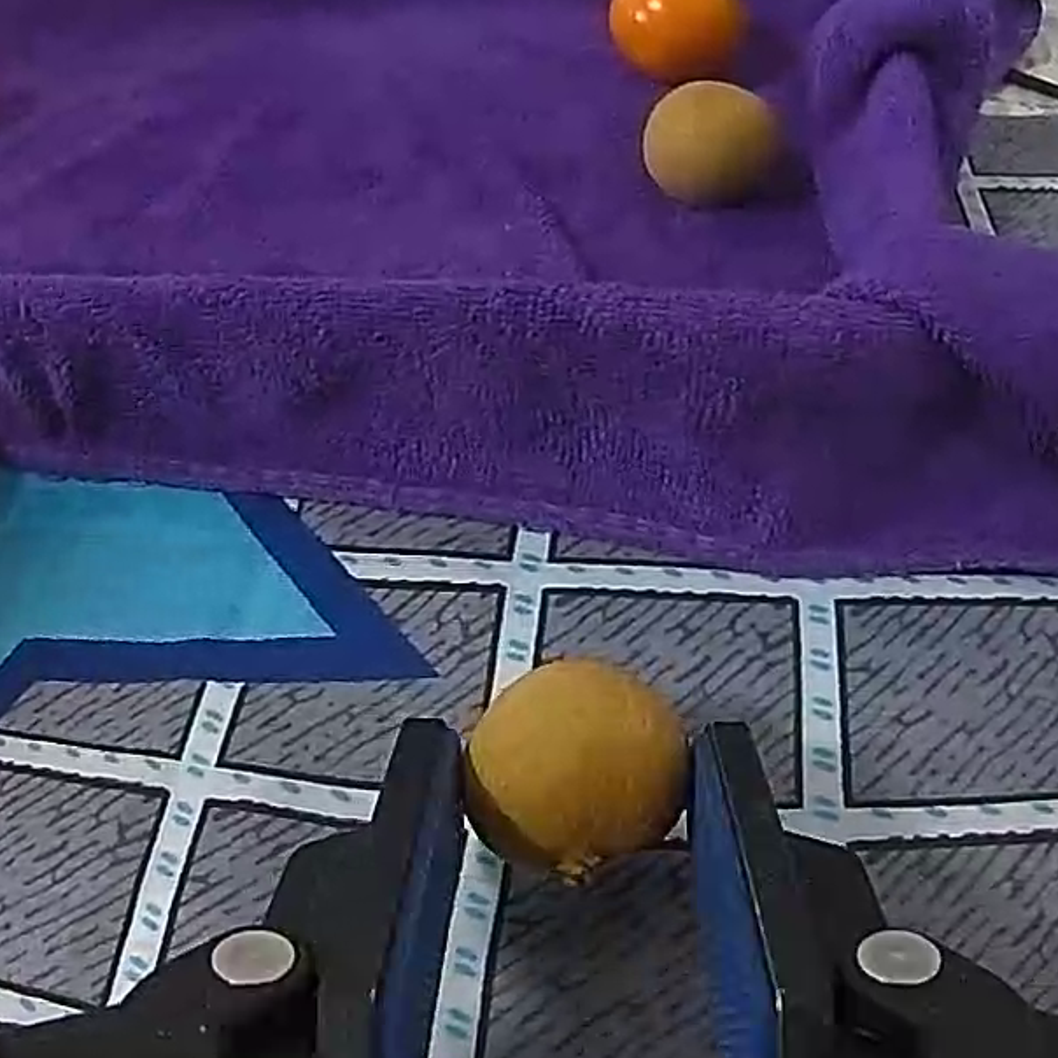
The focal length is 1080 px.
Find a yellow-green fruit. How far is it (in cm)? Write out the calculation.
Position in the image: (577, 761)
Edge pixels: (471, 732), (679, 804)
Size in pixels = sqrt((679 - 471)**2 + (804 - 732)**2) = 220 px
True size ~ 2.4 cm
Distance from the camera = focal length * true size / size in pixels = 1080 * 2.4 / 220 = 11.8 cm
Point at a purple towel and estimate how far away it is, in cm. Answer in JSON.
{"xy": [295, 200], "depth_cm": 22.8}
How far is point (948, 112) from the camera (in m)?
0.194
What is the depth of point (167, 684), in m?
0.149
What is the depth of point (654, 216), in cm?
21.3
